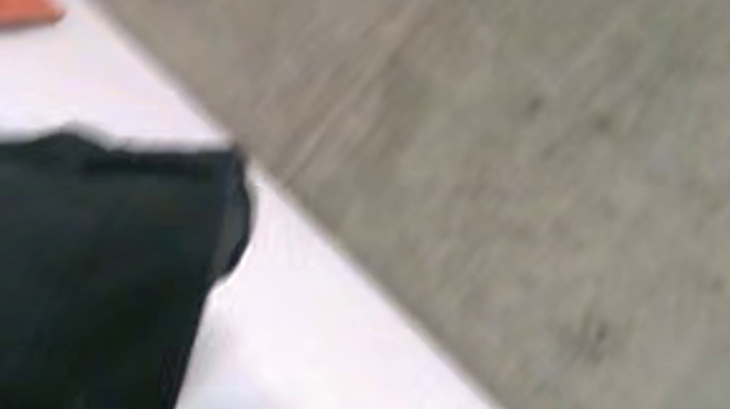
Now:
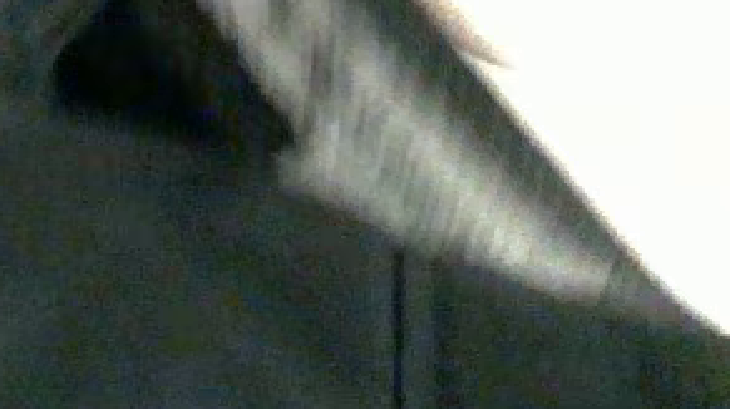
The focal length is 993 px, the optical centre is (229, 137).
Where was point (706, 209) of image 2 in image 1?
[346, 352]
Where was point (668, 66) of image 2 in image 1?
[385, 210]
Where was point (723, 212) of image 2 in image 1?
[363, 358]
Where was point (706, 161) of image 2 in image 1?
[388, 306]
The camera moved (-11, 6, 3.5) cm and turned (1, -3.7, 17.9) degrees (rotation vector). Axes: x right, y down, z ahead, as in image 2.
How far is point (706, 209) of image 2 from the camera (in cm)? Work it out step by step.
Match in image 1: (346, 352)
Lens distortion: small
Without the rotation = (346, 352) rotated by (-1, 3.7, -17.9) degrees = (475, 315)
Shift in x = 475 - 706 = -231 px
Pixels from centre = 475 - 229 = 246 px
Depth = (focal length * move right - pixels from centre * move ahead) / shift = (993 * (-11) - 246 * 3.5) / (-231) = (-10923 - 861) / (-231) = -11784 / (-231) = 51.0 cm
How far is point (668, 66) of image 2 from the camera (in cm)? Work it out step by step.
Match in image 1: (385, 210)
Lens distortion: small
Without the rotation = (385, 210) rotated by (-1, 3.7, -17.9) degrees = (469, 166)
Shift in x = 469 - 668 = -199 px
Pixels from centre = 469 - 229 = 240 px
Depth = (focal length * move right - pixels from centre * move ahead) / shift = (993 * (-11) - 240 * 3.5) / (-199) = (-10923 - 840) / (-199) = -11763 / (-199) = 59.1 cm
